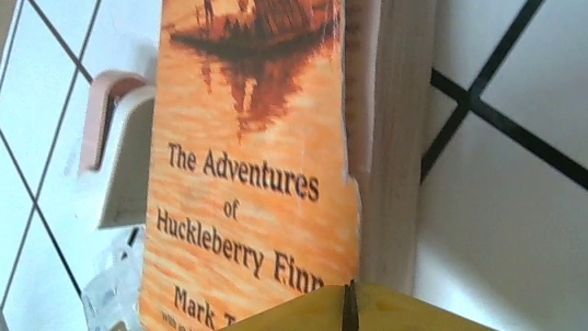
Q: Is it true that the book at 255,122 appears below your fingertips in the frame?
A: no
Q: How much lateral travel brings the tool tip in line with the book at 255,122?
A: 1.0 inches to the left
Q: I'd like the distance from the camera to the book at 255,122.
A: 4.7 inches
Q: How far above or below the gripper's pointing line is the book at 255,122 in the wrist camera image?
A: 1.0 inches up
